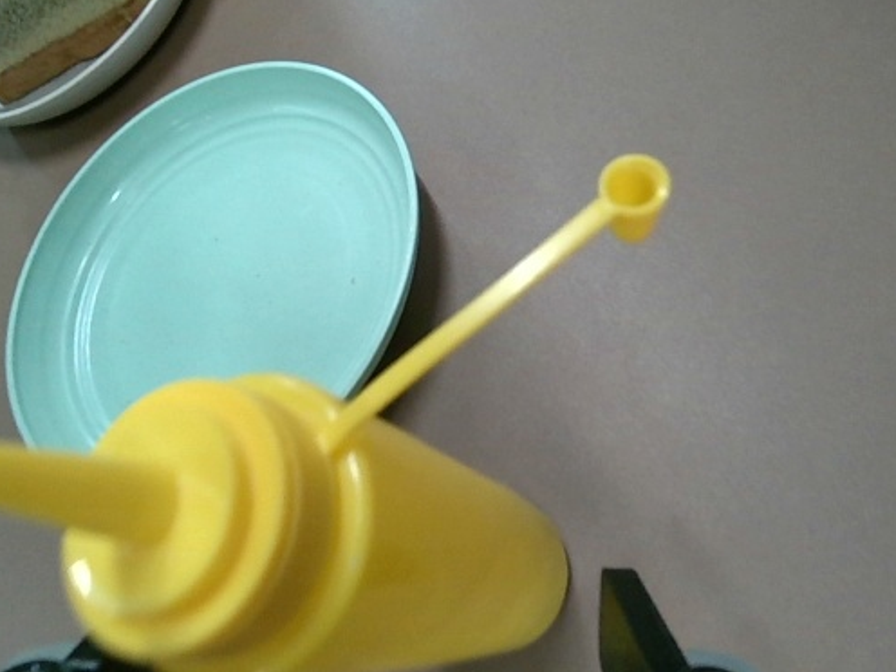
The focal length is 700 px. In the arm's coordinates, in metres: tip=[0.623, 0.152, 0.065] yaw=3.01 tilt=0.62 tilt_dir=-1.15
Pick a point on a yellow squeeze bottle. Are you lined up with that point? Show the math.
Yellow squeeze bottle: pixel (317, 541)
Spot straight below the gripper: (401, 582)
Gap right in the image ≈ 0.022 m (measured parallel to the ground, though from here the point appears left of the landing spot)
Gap up in the image ≈ 0.001 m
Image right, in the arm's axes = (cos(yaw), sin(yaw)) = (cos(3.01), sin(3.01)) = (-0.991, 0.131)
Image up, in the arm's axes = (-sin(yaw), cos(yaw)) = (-0.131, -0.991)
Move = gap right × image right + gap up × image up = 0.022 × (-0.991, 0.131) + 0.001 × (-0.131, -0.991) = (-0.022, 0.002) m
Goal = tip + move = (0.623, 0.152) + (-0.022, 0.002) = (0.601, 0.154) m
Distance to move = √((-0.022)² + 0.002²) = 0.022 m
Lined up (within 0.02 m)? 0.022 ≥ 0.02, so no
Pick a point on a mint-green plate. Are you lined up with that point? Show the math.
Mint-green plate: pixel (208, 253)
Spot straight below the gripper: (401, 582)
Gap right in the image ≈ -0.122 m
Gap up in the image ≈ 0.144 m
Image right, in the arm's axes = (cos(yaw), sin(yaw)) = (cos(3.01), sin(3.01)) = (-0.991, 0.131)
Image up, in the arm's axes = (-sin(yaw), cos(yaw)) = (-0.131, -0.991)
Move = gap right × image right + gap up × image up = -0.122 × (-0.991, 0.131) + 0.144 × (-0.131, -0.991) = (0.102, -0.159) m
Goal = tip + move = (0.623, 0.152) + (0.102, -0.159) = (0.725, -0.007) m
Distance to move = √(0.102² + (-0.159)²) = 0.189 m
Lined up (within 0.02 m)? 0.189 ≥ 0.02, so no
